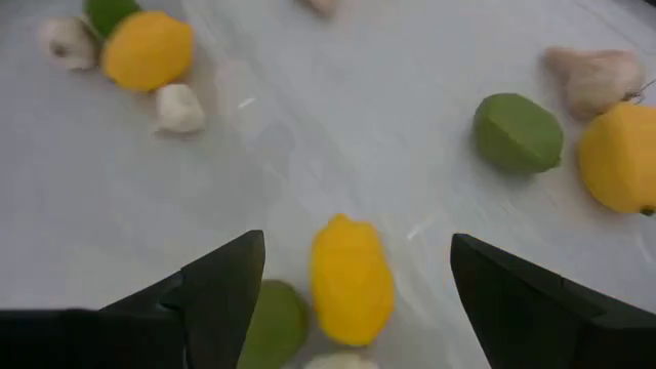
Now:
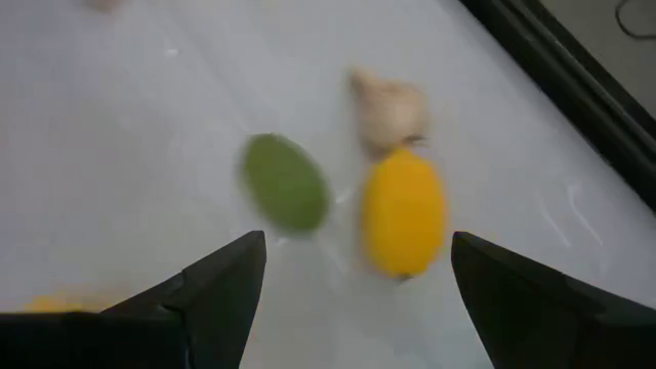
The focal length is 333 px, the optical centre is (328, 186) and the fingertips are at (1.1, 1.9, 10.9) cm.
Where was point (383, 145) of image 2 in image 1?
[599, 105]
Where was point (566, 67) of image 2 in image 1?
out of view
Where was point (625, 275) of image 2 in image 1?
out of view
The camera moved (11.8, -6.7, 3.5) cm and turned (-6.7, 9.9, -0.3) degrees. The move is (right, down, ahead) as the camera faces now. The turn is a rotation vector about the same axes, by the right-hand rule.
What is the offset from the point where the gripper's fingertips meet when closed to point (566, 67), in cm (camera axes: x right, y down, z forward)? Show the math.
Match in image 1: out of view, so can't triangulate
Depth ≈ 23.1 cm
Right of the camera ≈ 16.7 cm
Down from the camera ≈ -8.4 cm
Offset = (right, down, depth) - fingertips = (16.7, -8.4, 23.1) - (1.1, 1.9, 10.9) = (15.6, -10.3, 12.2) cm
Between the fingers? no
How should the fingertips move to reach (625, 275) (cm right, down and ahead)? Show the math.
Match in image 1: out of view, so can't triangulate
Depth ≈ 21.0 cm
Right of the camera ≈ 19.0 cm
Down from the camera ≈ 5.7 cm
Offset = (right, down, depth) - fingertips = (19.0, 5.7, 21.0) - (1.1, 1.9, 10.9) = (17.9, 3.8, 10.1) cm
Between the fingers? no
